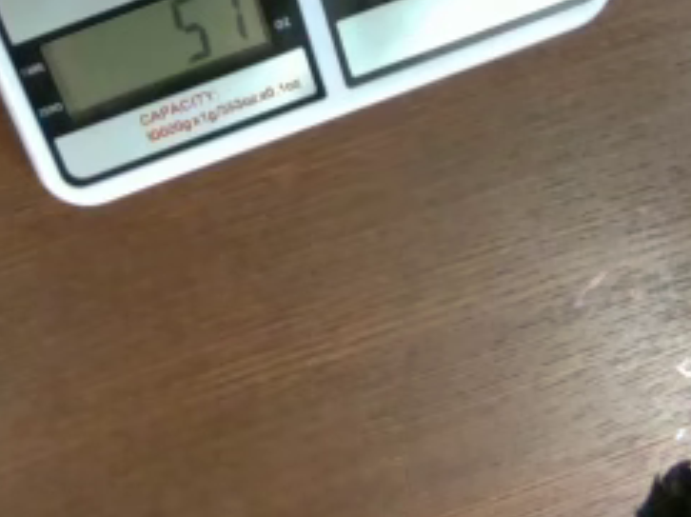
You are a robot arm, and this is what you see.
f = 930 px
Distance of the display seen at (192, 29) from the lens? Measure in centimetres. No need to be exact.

22cm

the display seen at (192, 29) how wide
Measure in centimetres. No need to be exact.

2cm

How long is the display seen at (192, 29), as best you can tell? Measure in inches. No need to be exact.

2in

